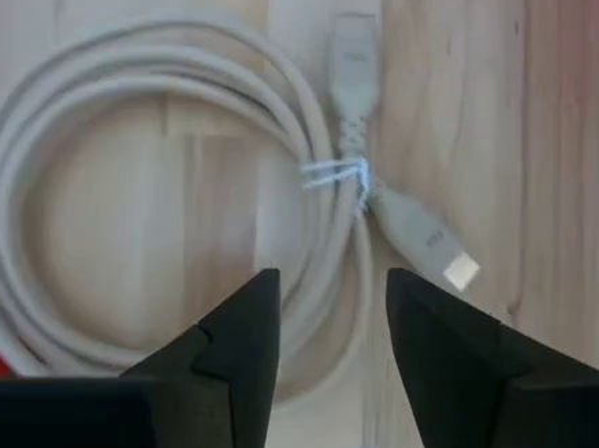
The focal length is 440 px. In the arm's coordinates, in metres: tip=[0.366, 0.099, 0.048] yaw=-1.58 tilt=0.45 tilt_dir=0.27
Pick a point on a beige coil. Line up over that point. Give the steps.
Beige coil: at (163, 204)
Going straight down, the gripper lands at: (343, 278)
Gap right in the image ≈ -0.072 m
Gap up in the image ≈ 0.029 m
Image right, in the arm's axes = (cos(yaw), sin(yaw)) = (cos(-1.58), sin(-1.58)) = (-0.009, -1.000)
Image up, in the arm's axes = (-sin(yaw), cos(yaw)) = (1.000, -0.009)
Move = gap right × image right + gap up × image up = -0.072 × (-0.009, -1.000) + 0.029 × (1.000, -0.009) = (0.030, 0.072) m
New position = tip + move = (0.366, 0.099) + (0.030, 0.072) = (0.396, 0.171) m
Distance to move = √(0.030² + 0.072²) = 0.078 m
Already lined up (within 0.02 m)? 0.078 ≥ 0.02, so no
